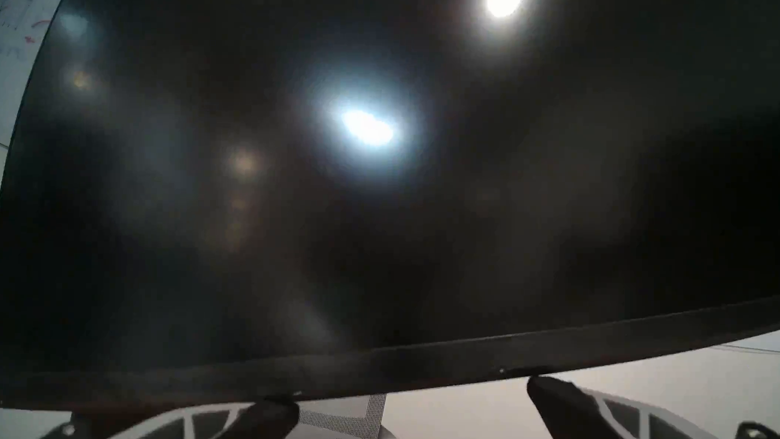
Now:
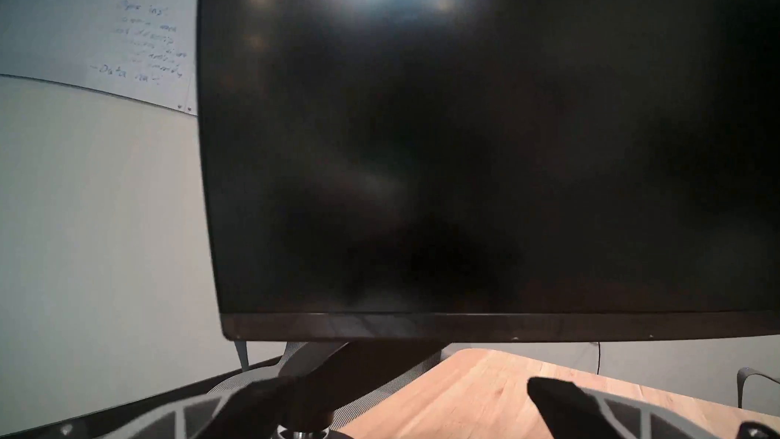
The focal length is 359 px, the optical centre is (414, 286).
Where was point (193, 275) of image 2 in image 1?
hidden
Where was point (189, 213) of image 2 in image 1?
hidden
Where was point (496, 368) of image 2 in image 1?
out of view
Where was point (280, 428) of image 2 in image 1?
out of view
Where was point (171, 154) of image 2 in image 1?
hidden
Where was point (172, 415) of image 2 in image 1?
on the gripper
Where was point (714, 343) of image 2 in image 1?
out of view
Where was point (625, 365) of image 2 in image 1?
out of view
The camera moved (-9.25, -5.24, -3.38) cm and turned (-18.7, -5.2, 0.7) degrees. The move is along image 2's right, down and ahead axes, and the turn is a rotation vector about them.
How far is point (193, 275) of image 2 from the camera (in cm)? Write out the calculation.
In image 1: hidden, so can't triangulate
Depth ≈ 142.4 cm
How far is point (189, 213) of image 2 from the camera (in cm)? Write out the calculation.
In image 1: hidden, so can't triangulate
Depth ≈ 135.3 cm
